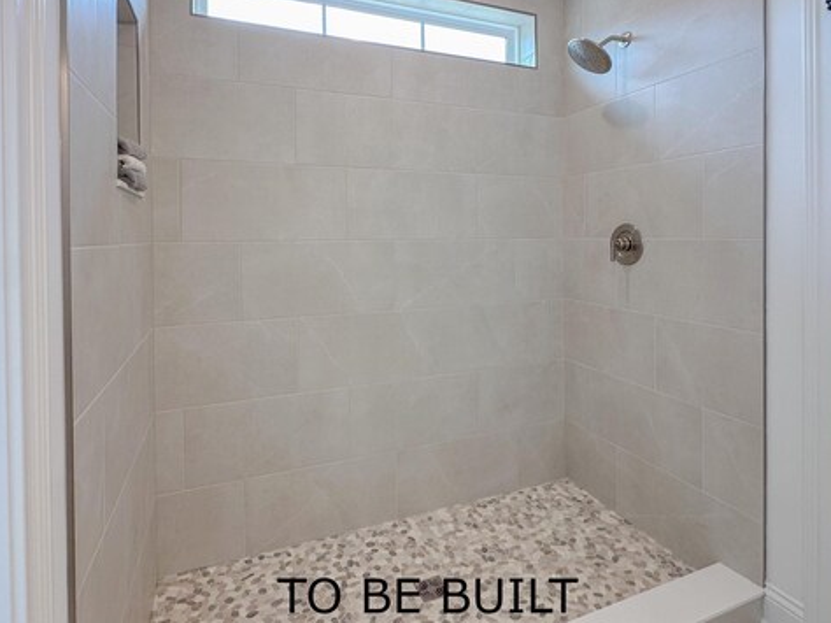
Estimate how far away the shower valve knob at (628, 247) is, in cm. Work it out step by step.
Edges: (626, 222), (626, 266)
True size ≈ 17.0 cm
Size in pixels = 266 - 222 = 44 px
Focal length ≈ 510 px
Depth = focal length * true size / size in pixels = 510 * 17.0 / 44 = 197.0 cm
